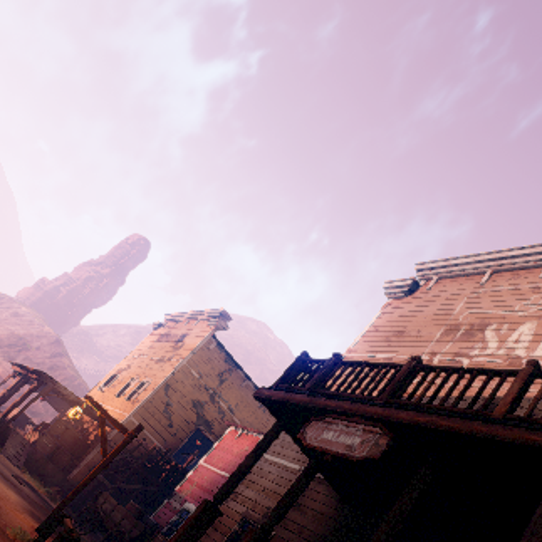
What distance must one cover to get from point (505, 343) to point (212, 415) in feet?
65.5

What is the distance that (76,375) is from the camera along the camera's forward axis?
72.7 m

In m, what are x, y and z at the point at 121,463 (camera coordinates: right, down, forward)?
(-6.85, 8.96, 23.55)

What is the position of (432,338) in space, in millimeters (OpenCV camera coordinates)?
(4241, 1873, 13964)

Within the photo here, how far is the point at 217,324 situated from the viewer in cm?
2937

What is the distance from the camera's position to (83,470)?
24931 millimetres

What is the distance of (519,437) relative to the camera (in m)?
5.28

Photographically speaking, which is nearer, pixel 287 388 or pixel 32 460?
pixel 287 388

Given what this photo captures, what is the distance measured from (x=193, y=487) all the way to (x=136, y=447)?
15.6 feet

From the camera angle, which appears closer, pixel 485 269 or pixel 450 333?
pixel 450 333

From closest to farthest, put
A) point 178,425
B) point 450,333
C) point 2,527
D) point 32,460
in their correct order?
point 2,527, point 450,333, point 32,460, point 178,425

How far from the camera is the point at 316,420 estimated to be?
7.82 m

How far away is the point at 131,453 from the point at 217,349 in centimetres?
762

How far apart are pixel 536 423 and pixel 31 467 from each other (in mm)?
24187

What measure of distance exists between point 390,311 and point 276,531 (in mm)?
7898

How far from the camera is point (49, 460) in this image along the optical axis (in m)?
24.6

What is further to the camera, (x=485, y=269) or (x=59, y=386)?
(x=59, y=386)

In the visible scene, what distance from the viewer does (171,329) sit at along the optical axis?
1378 inches

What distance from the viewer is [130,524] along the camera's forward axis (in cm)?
1701

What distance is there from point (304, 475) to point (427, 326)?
7.95 metres

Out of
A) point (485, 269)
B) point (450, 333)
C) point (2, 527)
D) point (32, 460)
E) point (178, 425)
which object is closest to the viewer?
point (2, 527)

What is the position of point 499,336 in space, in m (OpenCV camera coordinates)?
(5.31, 1.62, 12.34)

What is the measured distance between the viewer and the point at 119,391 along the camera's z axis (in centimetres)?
3067
